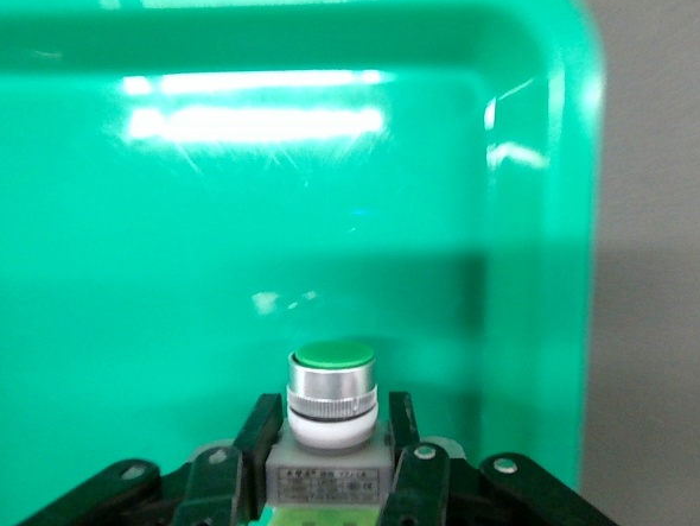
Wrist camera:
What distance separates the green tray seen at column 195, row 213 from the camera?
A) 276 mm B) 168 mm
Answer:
B
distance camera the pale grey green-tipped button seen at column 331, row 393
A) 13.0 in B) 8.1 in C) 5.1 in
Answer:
C
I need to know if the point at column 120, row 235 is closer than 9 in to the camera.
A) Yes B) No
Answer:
A
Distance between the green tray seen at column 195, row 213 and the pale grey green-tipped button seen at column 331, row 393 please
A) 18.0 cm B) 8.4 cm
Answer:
B
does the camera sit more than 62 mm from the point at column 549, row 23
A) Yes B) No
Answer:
A
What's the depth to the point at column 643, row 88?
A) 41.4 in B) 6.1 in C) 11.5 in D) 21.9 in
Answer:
B
